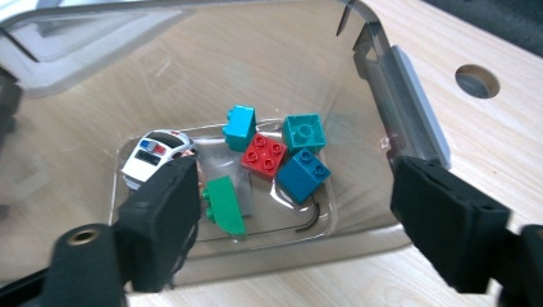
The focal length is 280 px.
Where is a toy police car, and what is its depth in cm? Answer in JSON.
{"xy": [163, 145], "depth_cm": 22.6}
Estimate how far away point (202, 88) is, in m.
0.249
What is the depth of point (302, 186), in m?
0.234
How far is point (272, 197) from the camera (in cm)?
25.3
